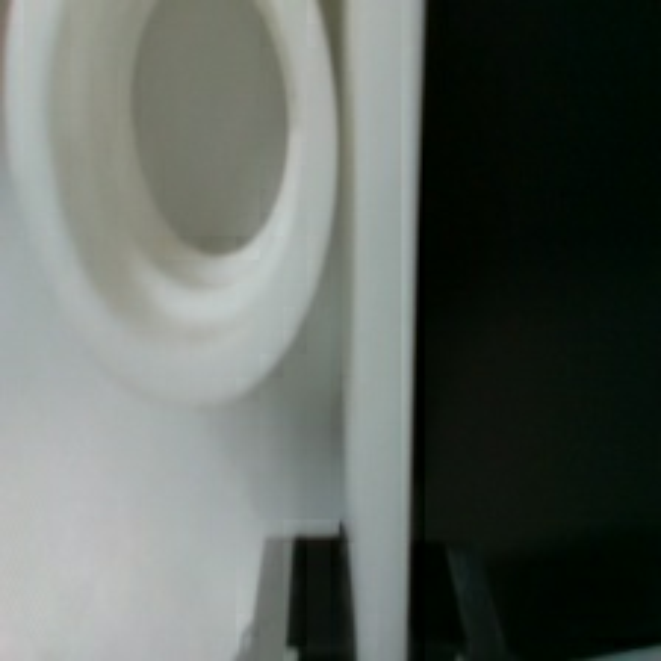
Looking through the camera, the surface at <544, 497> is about 10.2cm away.
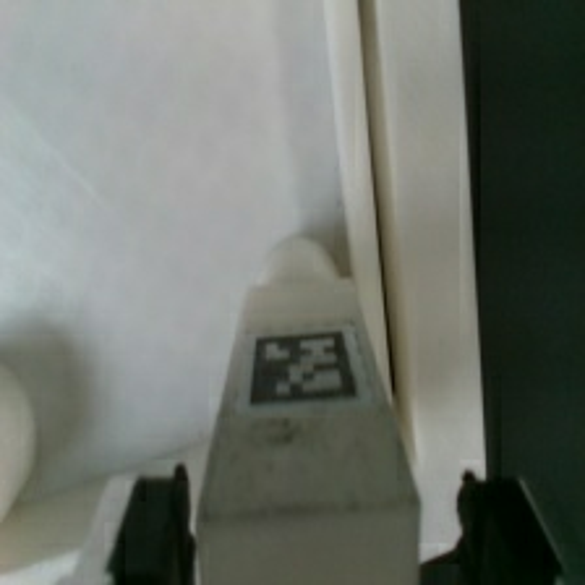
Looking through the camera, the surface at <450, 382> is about 12.1cm away.
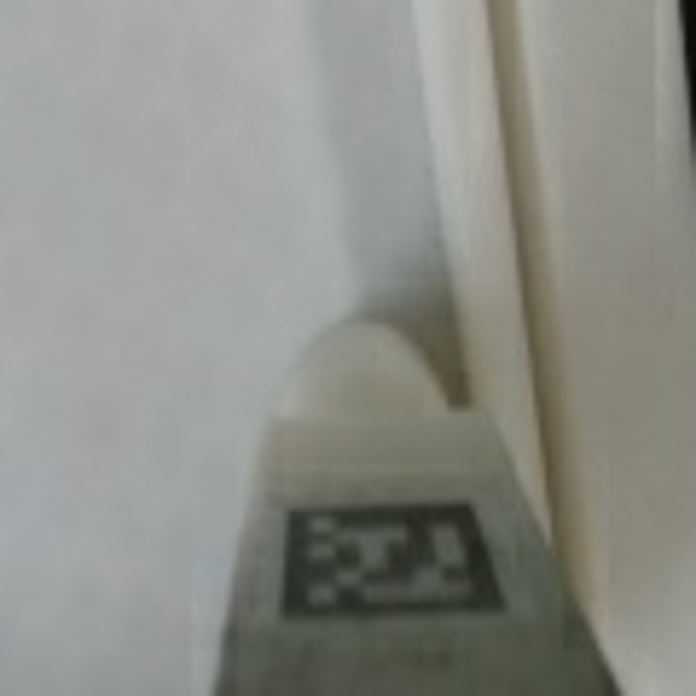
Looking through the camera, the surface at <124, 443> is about 14.9cm away.
